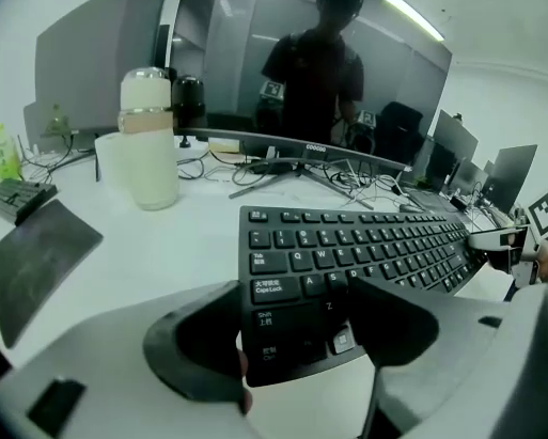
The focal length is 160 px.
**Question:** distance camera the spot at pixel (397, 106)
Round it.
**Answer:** 25 cm

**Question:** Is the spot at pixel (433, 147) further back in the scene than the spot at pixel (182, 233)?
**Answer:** Yes

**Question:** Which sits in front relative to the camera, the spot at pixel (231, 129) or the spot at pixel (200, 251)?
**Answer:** The spot at pixel (200, 251)

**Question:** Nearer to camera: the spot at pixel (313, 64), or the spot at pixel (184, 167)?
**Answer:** The spot at pixel (313, 64)

